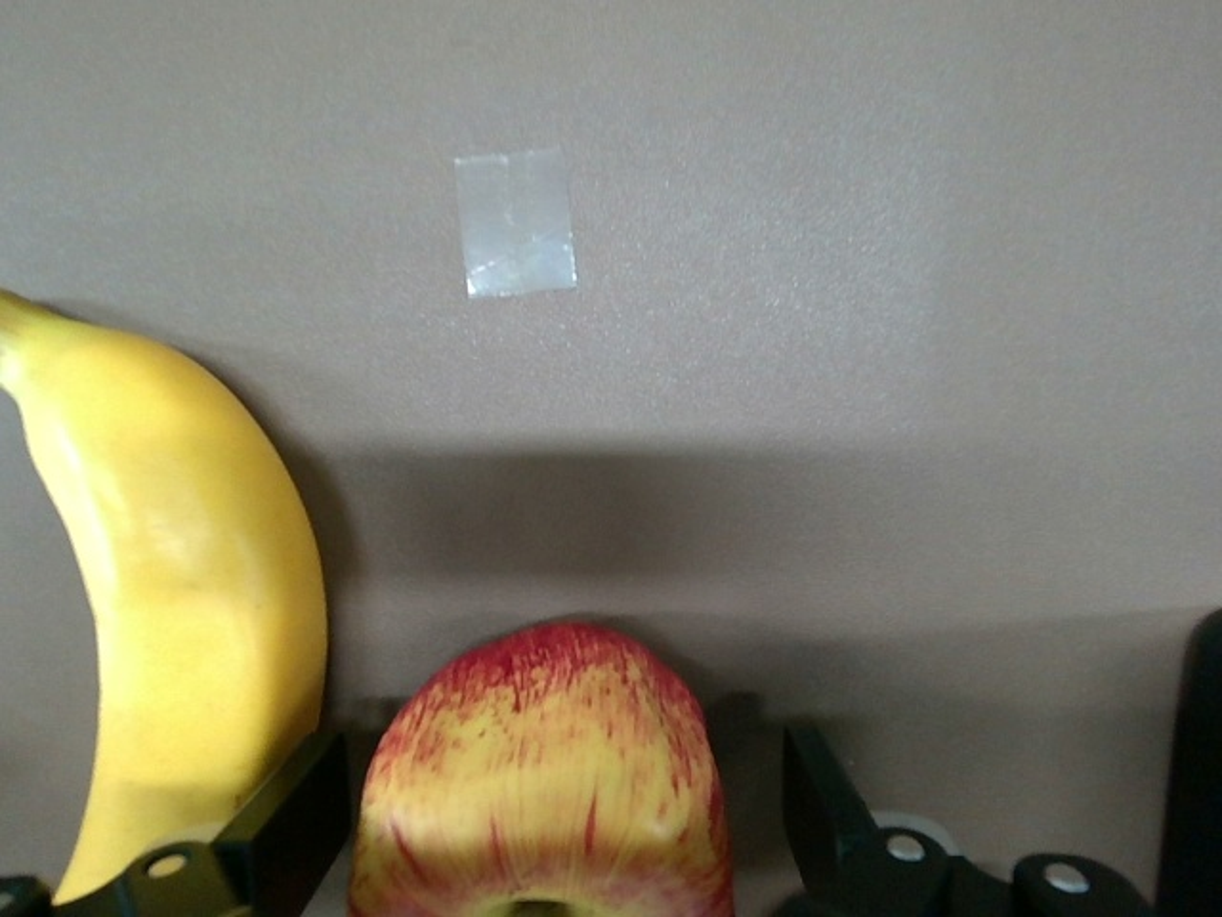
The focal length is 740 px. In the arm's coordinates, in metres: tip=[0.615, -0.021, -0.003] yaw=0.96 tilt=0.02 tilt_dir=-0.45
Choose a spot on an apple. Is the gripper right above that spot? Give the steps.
Apple: at (547, 772)
Where the gripper would land: (570, 746)
Offset right in the picture: about 0.001 m
Offset up in the picture: about 0.021 m (measured in the arm's xy plane; from this camera angle, the point appears below the landing spot)
Picture right, in the arm's axes = (cos(yaw), sin(yaw)) = (cos(0.96), sin(0.96)) = (0.574, 0.819)
Picture up, in the arm's axes = (-sin(yaw), cos(yaw)) = (-0.819, 0.574)
Move = offset right * picture right + offset up * picture up = 0.001 * (0.574, 0.819) + 0.021 * (-0.819, 0.574) = (-0.017, 0.013) m
Target = tip + move = (0.615, -0.021) + (-0.017, 0.013) = (0.598, -0.008) m
Length of the move = sqrt((-0.017)^2 + 0.013^2) = 0.021 m
Lined up (within 0.02 m)? 0.021 >= 0.02, so no
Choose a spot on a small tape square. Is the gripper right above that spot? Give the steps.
Small tape square: at (518, 224)
Where the gripper would land: (570, 746)
Offset right in the picture: about -0.007 m
Offset up in the picture: about 0.113 m
Picture right, in the arm's axes = (cos(yaw), sin(yaw)) = (cos(0.96), sin(0.96)) = (0.574, 0.819)
Picture up, in the arm's axes = (-sin(yaw), cos(yaw)) = (-0.819, 0.574)
Move = offset right * picture right + offset up * picture up = -0.007 * (0.574, 0.819) + 0.113 * (-0.819, 0.574) = (-0.097, 0.059) m
Target = tip + move = (0.615, -0.021) + (-0.097, 0.059) = (0.518, 0.038) m
Length of the move = sqrt((-0.097)^2 + 0.059^2) = 0.114 m
Lined up (within 0.02 m)? 0.114 >= 0.02, so no
